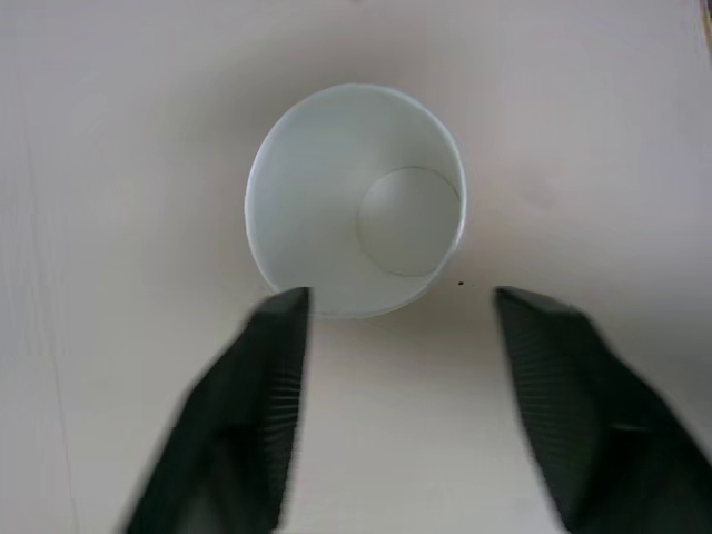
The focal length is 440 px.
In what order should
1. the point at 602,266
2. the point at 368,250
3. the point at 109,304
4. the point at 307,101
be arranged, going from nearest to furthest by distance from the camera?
the point at 307,101
the point at 602,266
the point at 368,250
the point at 109,304

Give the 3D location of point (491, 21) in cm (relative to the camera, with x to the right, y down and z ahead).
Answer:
(6.1, -11.3, 19.7)

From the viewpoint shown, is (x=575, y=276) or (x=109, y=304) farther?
(x=109, y=304)

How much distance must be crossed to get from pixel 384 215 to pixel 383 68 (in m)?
0.072

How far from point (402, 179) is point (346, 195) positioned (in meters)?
0.031

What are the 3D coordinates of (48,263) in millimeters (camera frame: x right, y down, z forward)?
(-218, -5, 308)

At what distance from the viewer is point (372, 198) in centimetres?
21.6

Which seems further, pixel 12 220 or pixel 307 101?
pixel 12 220

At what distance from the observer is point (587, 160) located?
7.28 inches

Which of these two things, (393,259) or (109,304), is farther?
(109,304)

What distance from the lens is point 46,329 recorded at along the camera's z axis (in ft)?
1.024

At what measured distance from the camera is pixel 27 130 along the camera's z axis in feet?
1.009

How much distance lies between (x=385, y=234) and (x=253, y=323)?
139 millimetres

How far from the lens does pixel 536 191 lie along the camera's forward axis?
0.630ft

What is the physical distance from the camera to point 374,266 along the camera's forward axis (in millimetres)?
210

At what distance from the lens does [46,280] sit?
0.310 metres

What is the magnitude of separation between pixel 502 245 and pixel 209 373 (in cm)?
15.4

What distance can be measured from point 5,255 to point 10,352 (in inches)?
2.88

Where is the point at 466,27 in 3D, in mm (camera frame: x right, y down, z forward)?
(51, -112, 200)

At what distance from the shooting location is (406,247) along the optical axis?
0.686ft

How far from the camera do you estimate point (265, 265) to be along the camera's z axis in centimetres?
14.3

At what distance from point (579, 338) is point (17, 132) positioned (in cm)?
38.5

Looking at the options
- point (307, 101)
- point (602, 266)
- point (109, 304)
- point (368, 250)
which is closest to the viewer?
point (307, 101)
